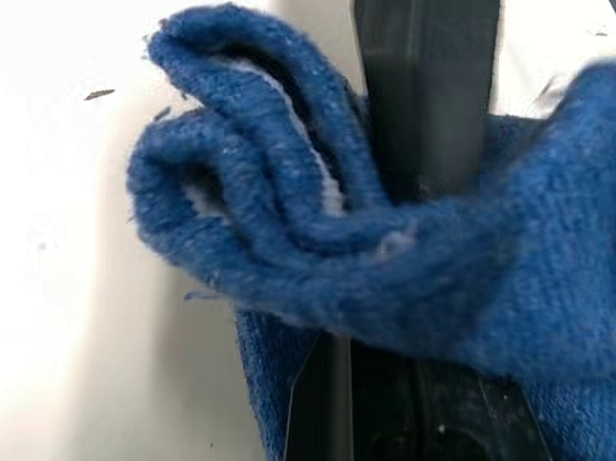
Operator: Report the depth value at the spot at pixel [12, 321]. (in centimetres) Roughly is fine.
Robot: 11
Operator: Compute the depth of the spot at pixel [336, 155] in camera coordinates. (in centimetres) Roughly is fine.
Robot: 7
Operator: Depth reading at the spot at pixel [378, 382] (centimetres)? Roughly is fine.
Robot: 6
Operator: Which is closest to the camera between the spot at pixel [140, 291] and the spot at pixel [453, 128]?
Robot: spot at pixel [453, 128]
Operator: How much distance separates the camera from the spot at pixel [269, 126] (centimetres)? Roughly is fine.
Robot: 6
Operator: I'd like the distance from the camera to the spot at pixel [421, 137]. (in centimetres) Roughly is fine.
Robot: 6
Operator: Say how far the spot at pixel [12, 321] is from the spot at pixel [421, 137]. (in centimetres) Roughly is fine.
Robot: 9
